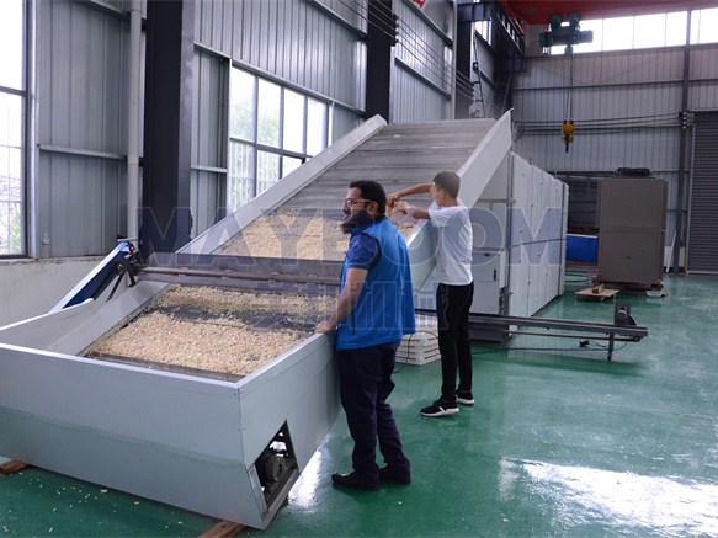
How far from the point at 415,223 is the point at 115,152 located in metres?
3.82

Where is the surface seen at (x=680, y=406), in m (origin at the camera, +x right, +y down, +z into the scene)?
(2.62, 1.12, 5.07)

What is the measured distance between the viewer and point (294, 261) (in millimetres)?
3783

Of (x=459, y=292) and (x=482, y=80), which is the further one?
(x=482, y=80)

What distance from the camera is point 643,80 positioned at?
19105 mm

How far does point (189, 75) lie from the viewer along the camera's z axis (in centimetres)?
665

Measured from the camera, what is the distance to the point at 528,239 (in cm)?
827

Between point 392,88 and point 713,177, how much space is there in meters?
11.2

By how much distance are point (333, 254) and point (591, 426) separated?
88.8 inches

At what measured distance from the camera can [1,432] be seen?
3236 millimetres

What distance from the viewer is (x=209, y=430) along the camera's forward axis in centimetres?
253

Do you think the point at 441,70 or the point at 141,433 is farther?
the point at 441,70

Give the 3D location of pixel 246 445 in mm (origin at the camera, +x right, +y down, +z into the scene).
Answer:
(-459, 721, 2518)

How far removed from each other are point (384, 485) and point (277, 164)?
274 inches

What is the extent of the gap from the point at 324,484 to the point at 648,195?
959cm

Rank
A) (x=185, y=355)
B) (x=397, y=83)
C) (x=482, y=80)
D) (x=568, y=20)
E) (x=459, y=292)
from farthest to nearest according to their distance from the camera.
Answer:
(x=482, y=80)
(x=397, y=83)
(x=568, y=20)
(x=459, y=292)
(x=185, y=355)

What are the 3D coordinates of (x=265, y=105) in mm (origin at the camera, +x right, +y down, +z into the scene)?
(-1395, -2440, 9173)

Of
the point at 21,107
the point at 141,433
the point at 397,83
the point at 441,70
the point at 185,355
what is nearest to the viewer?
the point at 141,433

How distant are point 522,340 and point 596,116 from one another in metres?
14.4

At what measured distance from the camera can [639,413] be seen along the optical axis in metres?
4.88

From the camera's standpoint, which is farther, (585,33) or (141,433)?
(585,33)

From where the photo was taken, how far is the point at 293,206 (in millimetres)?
5506

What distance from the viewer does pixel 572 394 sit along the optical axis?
5333mm
